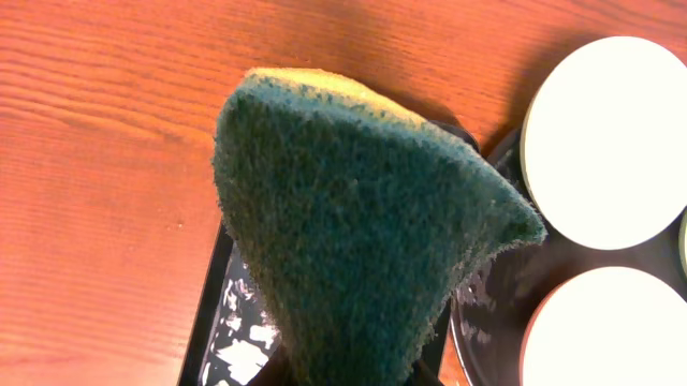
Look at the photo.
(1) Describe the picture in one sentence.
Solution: A dark green scouring sponge with a yellow layer is seen close up above a reddish-brown wooden surface, with a black object beneath it and round white items on the right.
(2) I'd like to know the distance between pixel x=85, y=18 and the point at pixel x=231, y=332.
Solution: Just about 29.0 cm.
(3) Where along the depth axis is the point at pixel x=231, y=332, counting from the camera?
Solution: I'd say 28.1 cm.
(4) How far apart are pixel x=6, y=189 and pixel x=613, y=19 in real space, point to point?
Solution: Close to 58.0 cm.
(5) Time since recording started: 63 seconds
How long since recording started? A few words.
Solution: 63 seconds
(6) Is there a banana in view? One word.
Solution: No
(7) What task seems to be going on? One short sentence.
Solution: A gripper seems to be handling a sponge over a table.
